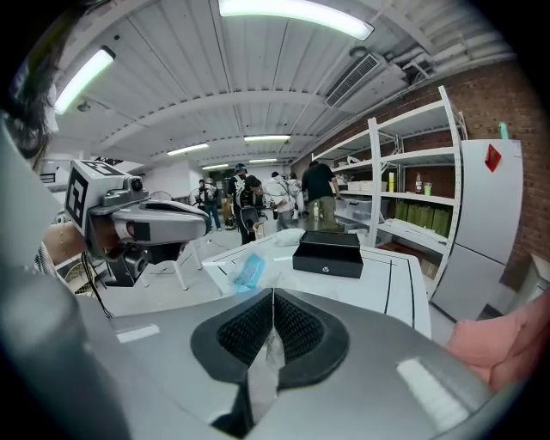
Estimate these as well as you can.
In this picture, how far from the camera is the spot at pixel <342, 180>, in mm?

2277 mm

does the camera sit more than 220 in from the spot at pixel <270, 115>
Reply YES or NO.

NO

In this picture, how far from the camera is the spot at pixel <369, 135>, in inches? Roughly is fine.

56 in

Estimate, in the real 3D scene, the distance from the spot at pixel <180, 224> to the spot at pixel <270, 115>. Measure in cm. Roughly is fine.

349 cm

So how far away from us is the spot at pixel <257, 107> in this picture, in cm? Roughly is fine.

219 cm

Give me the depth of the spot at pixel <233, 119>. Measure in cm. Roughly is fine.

252 cm

